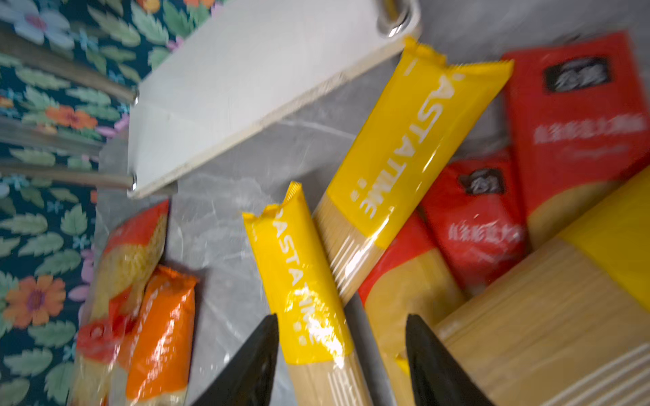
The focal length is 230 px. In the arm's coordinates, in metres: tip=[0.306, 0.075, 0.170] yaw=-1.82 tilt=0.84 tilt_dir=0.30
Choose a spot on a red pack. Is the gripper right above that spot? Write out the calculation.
Red pack: at (470, 206)
Going straight down, the gripper lands at: (406, 287)
Offset right in the image ≈ 0.054 m
Offset up in the image ≈ 0.059 m
Image right, in the arm's axes = (cos(yaw), sin(yaw)) = (cos(-1.82), sin(-1.82)) = (-0.247, -0.969)
Image up, in the arm's axes = (-sin(yaw), cos(yaw)) = (0.969, -0.247)
Move = offset right × image right + offset up × image up = 0.054 × (-0.247, -0.969) + 0.059 × (0.969, -0.247) = (0.044, -0.067) m
New position = tip + move = (0.306, 0.075) + (0.044, -0.067) = (0.350, 0.008) m
Length of the move = √(0.044² + (-0.067)²) = 0.080 m
Lined up (within 0.02 m)? 0.080 ≥ 0.02, so no
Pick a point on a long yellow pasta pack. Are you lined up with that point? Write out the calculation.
Long yellow pasta pack: at (317, 344)
Going straight down, the gripper lands at: (406, 287)
Offset right in the image ≈ -0.084 m
Offset up in the image ≈ -0.052 m
Image right, in the arm's axes = (cos(yaw), sin(yaw)) = (cos(-1.82), sin(-1.82)) = (-0.247, -0.969)
Image up, in the arm's axes = (-sin(yaw), cos(yaw)) = (0.969, -0.247)
Move = offset right × image right + offset up × image up = -0.084 × (-0.247, -0.969) + (-0.052) × (0.969, -0.247) = (-0.030, 0.094) m
New position = tip + move = (0.306, 0.075) + (-0.030, 0.094) = (0.276, 0.169) m
Length of the move = √((-0.030)² + 0.094²) = 0.099 m
Lined up (within 0.02 m)? 0.099 ≥ 0.02, so no
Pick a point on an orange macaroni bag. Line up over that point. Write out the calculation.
Orange macaroni bag: at (152, 371)
Going straight down, the gripper lands at: (406, 287)
Offset right in the image ≈ -0.361 m
Offset up in the image ≈ -0.127 m
Image right, in the arm's axes = (cos(yaw), sin(yaw)) = (cos(-1.82), sin(-1.82)) = (-0.247, -0.969)
Image up, in the arm's axes = (-sin(yaw), cos(yaw)) = (0.969, -0.247)
Move = offset right × image right + offset up × image up = -0.361 × (-0.247, -0.969) + (-0.127) × (0.969, -0.247) = (-0.034, 0.381) m
New position = tip + move = (0.306, 0.075) + (-0.034, 0.381) = (0.272, 0.456) m
Length of the move = √((-0.034)² + 0.381²) = 0.383 m
Lined up already (within 0.02 m)? 0.383 ≥ 0.02, so no
